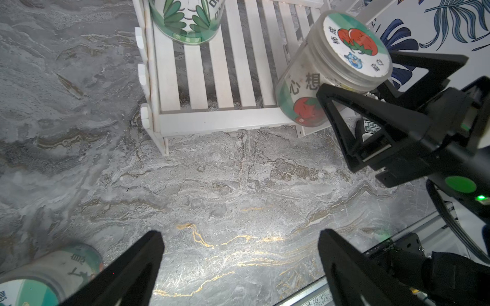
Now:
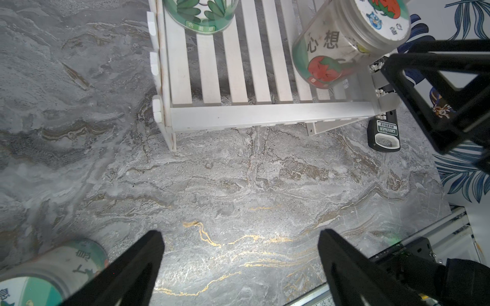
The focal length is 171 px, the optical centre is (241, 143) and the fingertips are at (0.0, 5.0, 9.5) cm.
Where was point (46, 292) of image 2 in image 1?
[41, 293]
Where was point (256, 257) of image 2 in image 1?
[249, 257]
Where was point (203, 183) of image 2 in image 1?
[195, 186]
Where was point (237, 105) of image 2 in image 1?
[223, 110]
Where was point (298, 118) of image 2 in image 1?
[282, 121]
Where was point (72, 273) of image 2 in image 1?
[67, 275]
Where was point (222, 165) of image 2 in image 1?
[214, 168]
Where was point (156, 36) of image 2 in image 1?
[144, 49]
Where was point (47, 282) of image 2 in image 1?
[43, 284]
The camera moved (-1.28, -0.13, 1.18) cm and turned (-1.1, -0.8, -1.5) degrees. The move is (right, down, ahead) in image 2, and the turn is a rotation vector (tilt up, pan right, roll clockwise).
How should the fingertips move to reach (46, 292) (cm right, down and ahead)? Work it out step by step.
In image 1: (41, 293)
Lens distortion: small
Without the rotation = (41, 293) rotated by (1.1, 0.8, 1.5) degrees = (46, 280)
Disparity in y = 280 − 292 = -12 px
Pixels from centre = 280 − 143 = 137 px
Depth = (focal length × move down − pixels from centre × move ahead) ÷ disparity = (171 × (-0.13) − 137 × 1.18) ÷ (-12) = (-22.23 − 161.66) ÷ (-12) = -183.89 ÷ (-12) = 15.3 cm
Right of the camera ≈ -17.4 cm
Down from the camera ≈ 12.5 cm
Offset = (right, down, depth) − fingertips = (-17.4, 12.5, 15.3) − (0.0, 5.0, 9.5) = (-17.4, 7.5, 5.8) cm
Between the fingers? no
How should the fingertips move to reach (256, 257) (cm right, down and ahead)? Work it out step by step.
In image 1: (249, 257)
Lens distortion: small
Without the rotation = (249, 257) rotated by (1.1, 0.8, 1.5) degrees = (248, 253)
Disparity in x = 248 − 256 = -8 px, too small to triangulate
Depth by eye ≈ 29.8 cm
Right of the camera ≈ 2.7 cm
Down from the camera ≈ 18.6 cm
Offset = (right, down, depth) − fingertips = (2.7, 18.6, 29.8) − (0.0, 5.0, 9.5) = (2.7, 13.6, 20.3) cm
Between the fingers? no
